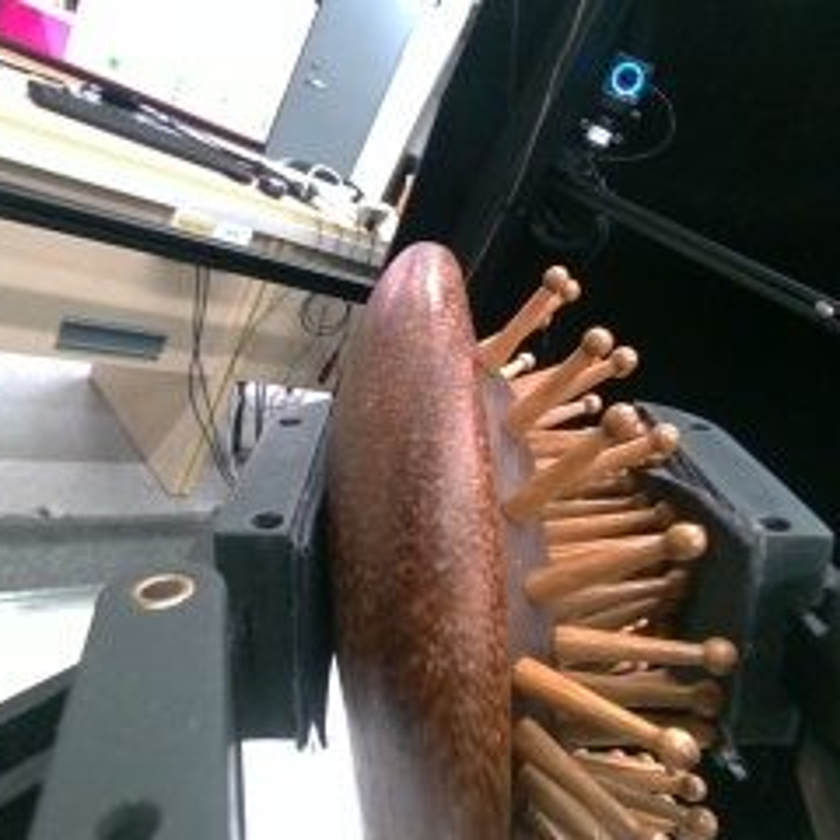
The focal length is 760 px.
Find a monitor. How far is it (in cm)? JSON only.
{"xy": [194, 57], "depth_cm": 158.5}
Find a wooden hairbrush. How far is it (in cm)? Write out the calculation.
Position in the image: (530, 726)
Edges: (331, 544), (705, 538)
Span in pixels = √((705 - 331)² + (544 - 538)²) = 374 px
Actual span ≈ 4.2 cm
Depth = focal length × actual span / span in pixels = 760 × 4.2 / 374 = 8.5 cm
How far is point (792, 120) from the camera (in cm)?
119.4
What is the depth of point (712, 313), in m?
1.282
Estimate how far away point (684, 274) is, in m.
1.322
